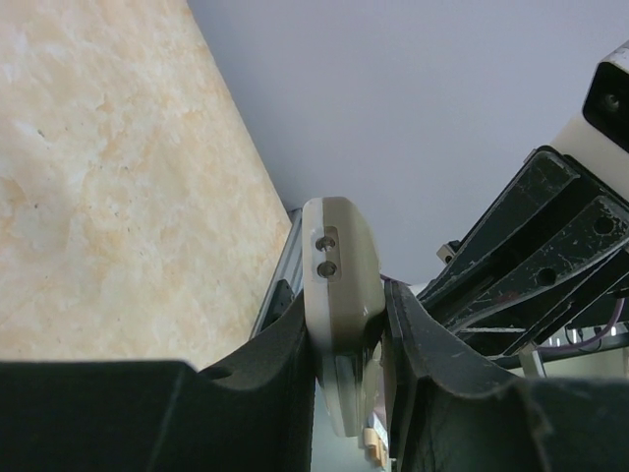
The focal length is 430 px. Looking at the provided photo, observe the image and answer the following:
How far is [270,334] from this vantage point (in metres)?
0.101

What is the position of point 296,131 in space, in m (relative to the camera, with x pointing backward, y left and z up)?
(-0.758, 0.030, 0.185)

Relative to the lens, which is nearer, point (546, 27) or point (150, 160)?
point (150, 160)

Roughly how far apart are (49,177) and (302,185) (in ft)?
1.671

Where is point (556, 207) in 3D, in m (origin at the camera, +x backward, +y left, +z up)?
(-0.190, -0.115, 0.013)

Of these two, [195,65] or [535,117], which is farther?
[535,117]

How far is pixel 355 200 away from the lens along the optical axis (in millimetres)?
812

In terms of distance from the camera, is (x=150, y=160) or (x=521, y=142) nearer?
(x=150, y=160)

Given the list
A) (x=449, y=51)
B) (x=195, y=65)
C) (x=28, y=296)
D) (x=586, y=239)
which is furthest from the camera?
(x=449, y=51)

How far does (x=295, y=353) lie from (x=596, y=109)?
0.182 metres

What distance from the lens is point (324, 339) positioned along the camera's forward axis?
0.344 feet

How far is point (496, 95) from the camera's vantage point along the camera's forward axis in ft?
2.201

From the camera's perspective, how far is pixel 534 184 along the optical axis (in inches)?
7.58

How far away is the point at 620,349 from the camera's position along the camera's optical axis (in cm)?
433.1

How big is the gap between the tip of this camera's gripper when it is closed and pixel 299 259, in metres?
0.623

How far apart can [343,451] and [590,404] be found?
774 mm

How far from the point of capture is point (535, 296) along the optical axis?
20.0 cm

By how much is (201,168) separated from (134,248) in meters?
0.176

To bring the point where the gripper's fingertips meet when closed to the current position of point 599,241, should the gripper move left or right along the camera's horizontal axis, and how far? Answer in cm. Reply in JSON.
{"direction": "right", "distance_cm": 10.9}

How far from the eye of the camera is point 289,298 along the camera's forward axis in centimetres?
66.1

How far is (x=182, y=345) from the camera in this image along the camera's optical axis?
0.424m

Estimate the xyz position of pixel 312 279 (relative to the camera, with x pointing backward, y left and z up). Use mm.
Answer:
(-109, 0, -11)

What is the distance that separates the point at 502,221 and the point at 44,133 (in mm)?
337

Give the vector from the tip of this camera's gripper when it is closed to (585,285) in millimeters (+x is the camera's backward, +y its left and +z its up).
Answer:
(-53, -122, -6)

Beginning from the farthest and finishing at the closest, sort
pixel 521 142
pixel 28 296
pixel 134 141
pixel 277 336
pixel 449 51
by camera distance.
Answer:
pixel 521 142 > pixel 449 51 > pixel 134 141 > pixel 28 296 > pixel 277 336

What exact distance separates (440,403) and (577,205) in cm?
17.2

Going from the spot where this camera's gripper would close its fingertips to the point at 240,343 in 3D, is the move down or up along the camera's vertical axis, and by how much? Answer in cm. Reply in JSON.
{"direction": "down", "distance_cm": 11.0}
